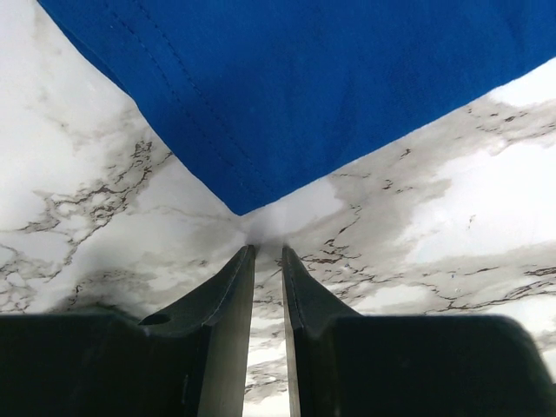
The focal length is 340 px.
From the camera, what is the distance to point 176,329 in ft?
0.210

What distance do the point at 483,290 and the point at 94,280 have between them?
189mm

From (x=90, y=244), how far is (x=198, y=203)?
6.0cm

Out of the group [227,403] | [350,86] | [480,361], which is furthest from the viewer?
[350,86]

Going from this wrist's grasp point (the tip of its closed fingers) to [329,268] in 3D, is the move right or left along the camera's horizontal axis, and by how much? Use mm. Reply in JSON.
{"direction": "right", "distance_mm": 29}

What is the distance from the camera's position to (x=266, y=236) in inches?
5.73

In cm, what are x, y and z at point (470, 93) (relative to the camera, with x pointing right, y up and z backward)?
(5.7, 3.5, -10.0)

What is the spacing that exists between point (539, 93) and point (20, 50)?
164 millimetres

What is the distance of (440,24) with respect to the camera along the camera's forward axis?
0.296 feet

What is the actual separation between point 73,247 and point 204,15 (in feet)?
0.398

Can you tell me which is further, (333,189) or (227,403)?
(333,189)

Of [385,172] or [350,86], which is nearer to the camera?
[350,86]

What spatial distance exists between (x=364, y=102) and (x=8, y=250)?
6.86 inches

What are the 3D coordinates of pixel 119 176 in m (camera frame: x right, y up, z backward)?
(-0.063, 0.014, -0.133)

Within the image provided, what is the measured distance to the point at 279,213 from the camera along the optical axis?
138 mm

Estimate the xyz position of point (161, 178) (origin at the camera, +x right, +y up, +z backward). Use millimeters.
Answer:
(-46, 13, -132)

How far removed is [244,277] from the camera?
0.370 ft

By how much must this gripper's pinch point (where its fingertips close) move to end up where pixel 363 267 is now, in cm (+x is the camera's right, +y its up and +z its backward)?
(4.4, -0.6, -0.3)

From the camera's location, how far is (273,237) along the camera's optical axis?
146mm

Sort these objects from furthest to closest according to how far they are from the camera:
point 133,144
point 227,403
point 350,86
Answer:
point 133,144, point 350,86, point 227,403

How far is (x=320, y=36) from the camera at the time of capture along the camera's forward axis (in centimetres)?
9.5

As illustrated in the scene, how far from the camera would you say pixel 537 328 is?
17.0cm

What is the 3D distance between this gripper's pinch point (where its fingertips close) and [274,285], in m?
0.022

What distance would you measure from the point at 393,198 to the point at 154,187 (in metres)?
0.094

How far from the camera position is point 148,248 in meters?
0.154

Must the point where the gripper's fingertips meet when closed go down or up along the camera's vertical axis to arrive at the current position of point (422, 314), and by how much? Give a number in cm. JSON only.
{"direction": "down", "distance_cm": 3.2}

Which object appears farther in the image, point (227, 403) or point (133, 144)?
point (133, 144)
